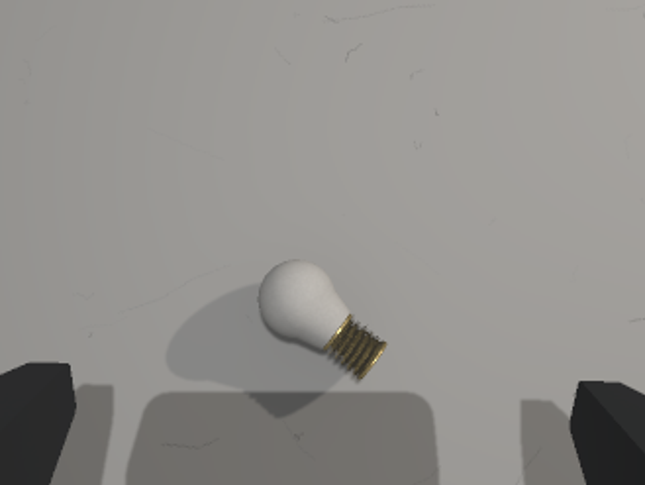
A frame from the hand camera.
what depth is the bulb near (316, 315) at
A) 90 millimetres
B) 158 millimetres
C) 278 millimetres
B) 158 millimetres
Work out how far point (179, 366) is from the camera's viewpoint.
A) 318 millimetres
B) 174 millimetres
B) 174 millimetres
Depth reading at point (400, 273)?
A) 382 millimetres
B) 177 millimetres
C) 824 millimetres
B) 177 millimetres
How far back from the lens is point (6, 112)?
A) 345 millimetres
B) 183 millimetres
B) 183 millimetres
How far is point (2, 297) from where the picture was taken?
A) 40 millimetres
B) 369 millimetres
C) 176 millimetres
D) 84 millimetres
C) 176 millimetres
